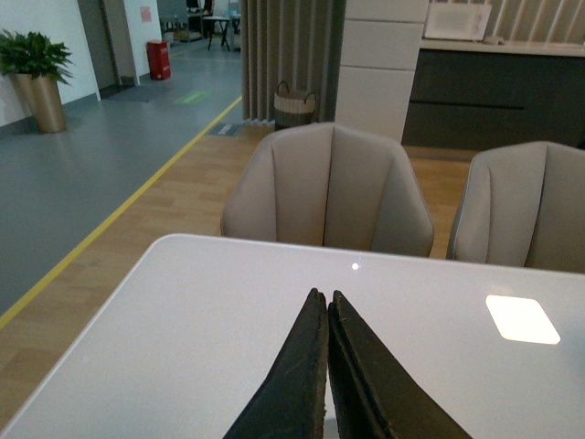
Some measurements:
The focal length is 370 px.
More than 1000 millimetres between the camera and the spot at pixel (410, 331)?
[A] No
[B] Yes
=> A
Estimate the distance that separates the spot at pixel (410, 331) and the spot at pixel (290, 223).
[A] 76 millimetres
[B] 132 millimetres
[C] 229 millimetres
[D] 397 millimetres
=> D
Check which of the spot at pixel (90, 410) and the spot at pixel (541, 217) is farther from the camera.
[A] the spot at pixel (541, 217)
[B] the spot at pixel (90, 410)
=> A
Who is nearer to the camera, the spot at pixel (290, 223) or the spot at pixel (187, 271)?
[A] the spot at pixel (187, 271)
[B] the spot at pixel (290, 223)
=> A
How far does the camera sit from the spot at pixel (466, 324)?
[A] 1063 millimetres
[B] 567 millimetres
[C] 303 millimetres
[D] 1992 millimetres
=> B
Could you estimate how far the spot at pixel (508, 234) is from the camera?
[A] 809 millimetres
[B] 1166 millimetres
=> A
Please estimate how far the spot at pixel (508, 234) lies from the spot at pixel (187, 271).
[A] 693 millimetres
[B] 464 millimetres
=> A
